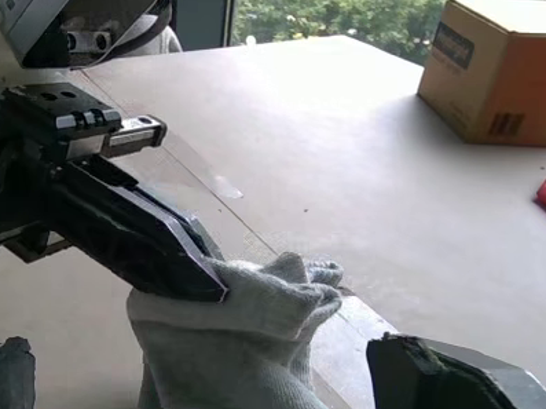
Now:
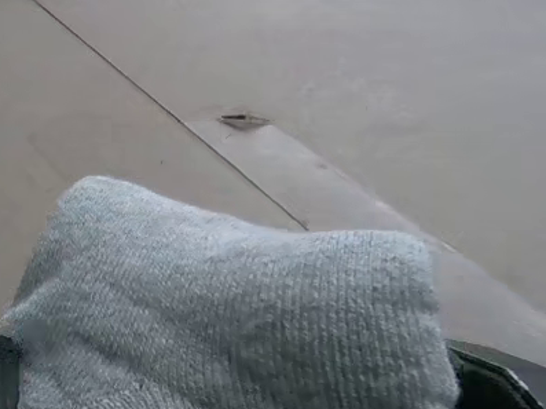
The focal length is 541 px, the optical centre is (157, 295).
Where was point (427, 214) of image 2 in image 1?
hidden
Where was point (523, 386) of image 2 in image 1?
on the gripper
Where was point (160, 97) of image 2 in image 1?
hidden
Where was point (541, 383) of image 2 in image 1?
on the gripper
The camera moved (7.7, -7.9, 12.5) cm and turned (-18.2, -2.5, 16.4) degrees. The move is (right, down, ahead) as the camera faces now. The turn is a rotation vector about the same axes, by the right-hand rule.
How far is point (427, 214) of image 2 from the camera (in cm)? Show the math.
Match in image 1: hidden, so can't triangulate
Depth by eye ≈ 14.4 cm
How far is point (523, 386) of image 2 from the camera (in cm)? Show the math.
Match in image 1: it moves with the camera, so can't triangulate
Depth by eye ≈ 6.7 cm
